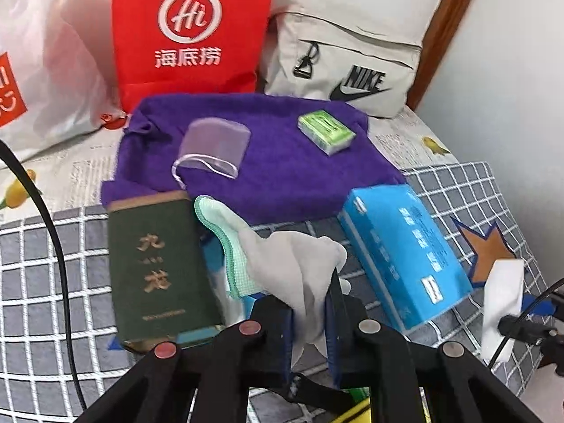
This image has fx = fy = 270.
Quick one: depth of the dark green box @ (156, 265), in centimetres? The dark green box @ (156, 265) sits about 17.1 cm away.
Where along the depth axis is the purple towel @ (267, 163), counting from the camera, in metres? 0.349 m from the camera.
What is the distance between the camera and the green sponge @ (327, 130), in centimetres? Somewhere near 38.8 cm.
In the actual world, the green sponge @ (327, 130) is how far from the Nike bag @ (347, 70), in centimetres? The distance is about 13.2 cm.
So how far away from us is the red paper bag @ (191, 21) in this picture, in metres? Close to 0.280 m.
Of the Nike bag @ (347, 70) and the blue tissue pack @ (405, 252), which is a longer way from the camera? That's the Nike bag.
